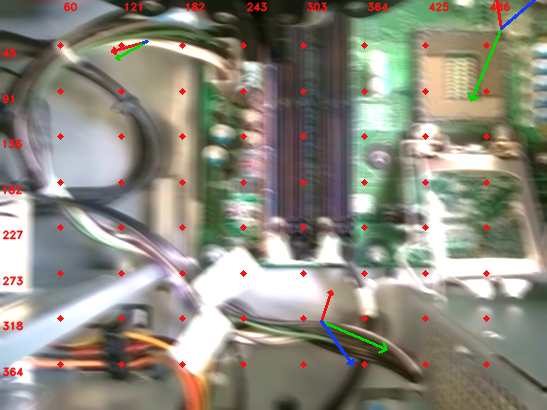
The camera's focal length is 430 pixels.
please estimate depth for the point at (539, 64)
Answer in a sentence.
Looking through the camera, the point at (539, 64) is about 179 mm away.

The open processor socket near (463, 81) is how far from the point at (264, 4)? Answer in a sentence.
The distance from the point at (264, 4) to the open processor socket near (463, 81) is 114 mm.

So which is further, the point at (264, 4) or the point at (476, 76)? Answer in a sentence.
Depth comparison of the point at (264, 4) and the point at (476, 76): the farther is the point at (476, 76).

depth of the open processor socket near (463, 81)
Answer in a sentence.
Seen from the camera, the open processor socket near (463, 81) lies at a depth of 187 mm.

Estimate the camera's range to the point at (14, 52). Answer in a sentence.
In this image, the depth of the point at (14, 52) is roughly 162 mm.

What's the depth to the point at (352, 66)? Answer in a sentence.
Seen from the camera, the point at (352, 66) lies at a depth of 185 mm.

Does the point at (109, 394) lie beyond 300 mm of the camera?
No

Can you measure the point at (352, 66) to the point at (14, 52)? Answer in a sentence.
The Euclidean distance from the point at (352, 66) to the point at (14, 52) measures 135 mm.

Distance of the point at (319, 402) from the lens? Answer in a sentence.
The point at (319, 402) has a depth from the camera of 201 mm.

